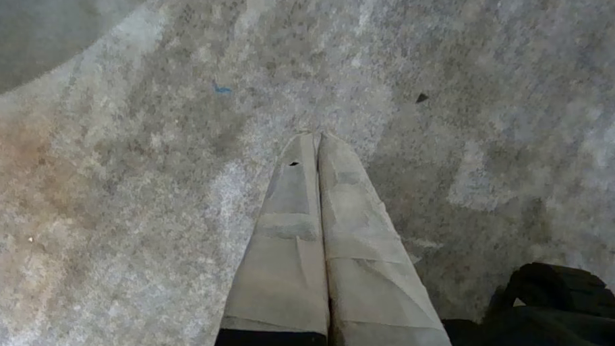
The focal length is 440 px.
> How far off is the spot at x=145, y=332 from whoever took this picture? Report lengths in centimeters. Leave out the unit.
56.9
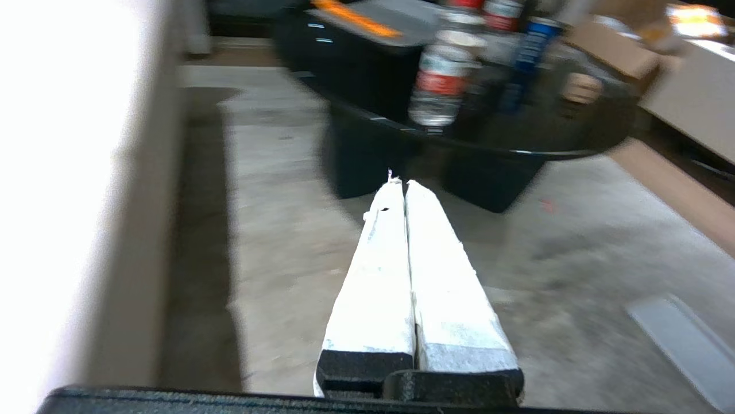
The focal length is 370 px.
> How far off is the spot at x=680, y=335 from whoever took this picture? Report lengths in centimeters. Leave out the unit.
94.4
